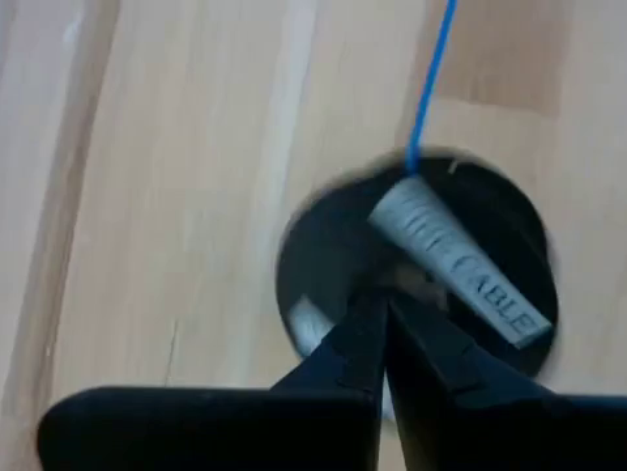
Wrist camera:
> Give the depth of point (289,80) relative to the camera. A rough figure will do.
15 cm or so.
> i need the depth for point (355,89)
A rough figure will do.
15 cm.
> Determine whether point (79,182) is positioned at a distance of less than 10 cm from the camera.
no
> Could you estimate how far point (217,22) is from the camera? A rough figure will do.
It's about 16 cm away.
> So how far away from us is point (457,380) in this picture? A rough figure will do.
Close to 6 cm.
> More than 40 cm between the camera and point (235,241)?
no
